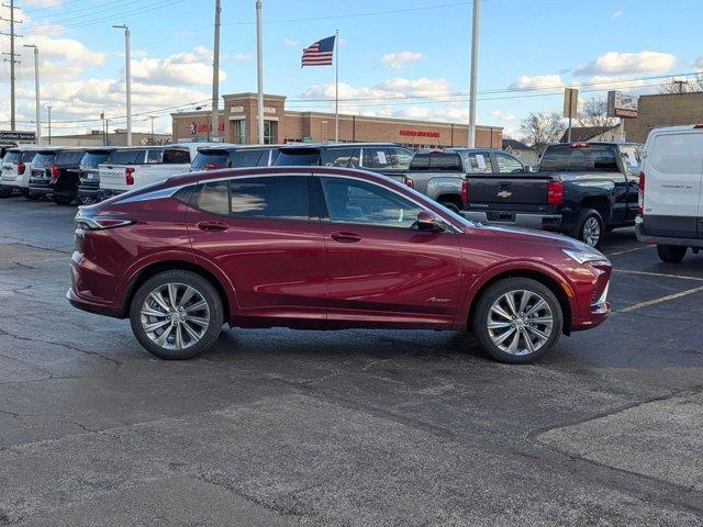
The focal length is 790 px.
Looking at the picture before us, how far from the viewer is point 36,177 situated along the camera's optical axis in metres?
27.9

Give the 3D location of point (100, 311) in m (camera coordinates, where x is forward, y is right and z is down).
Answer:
(7.18, -2.27, 0.43)

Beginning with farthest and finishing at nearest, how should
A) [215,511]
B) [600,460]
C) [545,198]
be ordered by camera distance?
[545,198], [600,460], [215,511]

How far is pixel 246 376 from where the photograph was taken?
21.7 ft

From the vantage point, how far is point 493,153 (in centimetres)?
1720

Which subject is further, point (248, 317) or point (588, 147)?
point (588, 147)

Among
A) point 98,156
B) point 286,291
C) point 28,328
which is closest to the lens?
point 286,291

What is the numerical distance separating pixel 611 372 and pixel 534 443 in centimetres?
203

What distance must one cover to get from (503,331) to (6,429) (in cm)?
411

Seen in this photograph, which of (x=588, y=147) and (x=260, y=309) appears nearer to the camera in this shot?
(x=260, y=309)

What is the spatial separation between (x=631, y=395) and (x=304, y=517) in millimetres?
3222

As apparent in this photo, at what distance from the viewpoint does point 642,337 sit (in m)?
8.10

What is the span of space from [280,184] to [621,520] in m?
4.33

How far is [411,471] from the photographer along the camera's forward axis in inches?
180

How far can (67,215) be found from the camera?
2391cm

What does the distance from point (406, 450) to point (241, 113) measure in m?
74.3

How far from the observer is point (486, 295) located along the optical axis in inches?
279

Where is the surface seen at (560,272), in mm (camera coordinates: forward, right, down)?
(7043, 1855, 83)

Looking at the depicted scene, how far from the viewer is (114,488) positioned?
4309mm

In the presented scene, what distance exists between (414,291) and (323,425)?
200 cm

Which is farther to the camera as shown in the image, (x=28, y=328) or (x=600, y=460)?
(x=28, y=328)

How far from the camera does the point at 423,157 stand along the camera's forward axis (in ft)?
55.7

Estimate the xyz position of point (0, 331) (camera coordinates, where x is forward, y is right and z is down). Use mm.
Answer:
(8227, -3634, 699)
